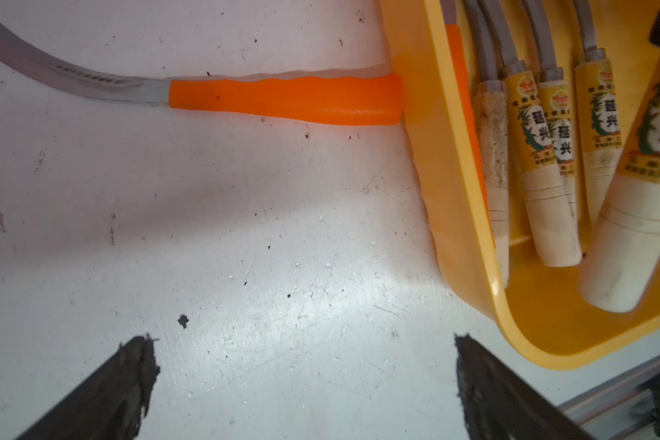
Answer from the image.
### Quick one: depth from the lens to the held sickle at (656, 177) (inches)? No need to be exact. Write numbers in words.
Six inches

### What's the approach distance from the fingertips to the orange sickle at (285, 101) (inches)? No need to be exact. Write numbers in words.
Five inches

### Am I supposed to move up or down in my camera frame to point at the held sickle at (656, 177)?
Up

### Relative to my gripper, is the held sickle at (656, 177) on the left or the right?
Right

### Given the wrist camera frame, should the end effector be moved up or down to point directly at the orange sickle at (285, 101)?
Up

